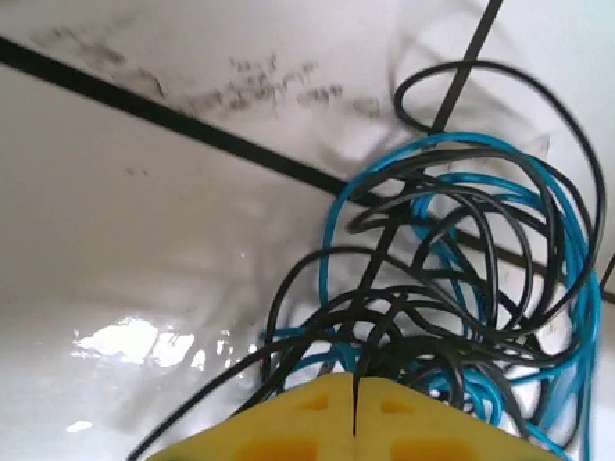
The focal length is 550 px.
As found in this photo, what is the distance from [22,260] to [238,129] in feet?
0.14

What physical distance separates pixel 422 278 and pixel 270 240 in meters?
0.04

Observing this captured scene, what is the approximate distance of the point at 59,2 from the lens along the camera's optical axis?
3.33 inches

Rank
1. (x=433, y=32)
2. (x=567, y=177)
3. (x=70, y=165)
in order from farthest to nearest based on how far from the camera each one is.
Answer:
(x=567, y=177)
(x=433, y=32)
(x=70, y=165)

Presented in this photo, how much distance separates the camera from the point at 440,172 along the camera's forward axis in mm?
132

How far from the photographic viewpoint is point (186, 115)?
10.0 cm

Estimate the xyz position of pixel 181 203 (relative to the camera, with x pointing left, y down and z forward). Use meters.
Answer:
(0.024, -0.005, 0.105)

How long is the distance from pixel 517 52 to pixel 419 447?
100mm

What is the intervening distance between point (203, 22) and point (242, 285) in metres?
0.05

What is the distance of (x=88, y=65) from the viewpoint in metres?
0.09

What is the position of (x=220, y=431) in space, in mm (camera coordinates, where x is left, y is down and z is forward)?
(11, 27, 75)

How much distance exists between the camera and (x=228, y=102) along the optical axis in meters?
0.10

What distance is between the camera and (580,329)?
0.570ft

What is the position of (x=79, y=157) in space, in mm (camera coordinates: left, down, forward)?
(38, -12, 94)

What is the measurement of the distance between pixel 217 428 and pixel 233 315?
44 millimetres

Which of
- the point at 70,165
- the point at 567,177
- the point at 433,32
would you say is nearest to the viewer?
the point at 70,165

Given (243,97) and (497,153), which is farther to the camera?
(497,153)

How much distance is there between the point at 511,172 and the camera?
144 millimetres

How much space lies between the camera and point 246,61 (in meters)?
0.10

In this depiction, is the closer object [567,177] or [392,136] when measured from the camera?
[392,136]

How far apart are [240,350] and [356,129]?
0.178 ft

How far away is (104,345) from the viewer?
0.11 m
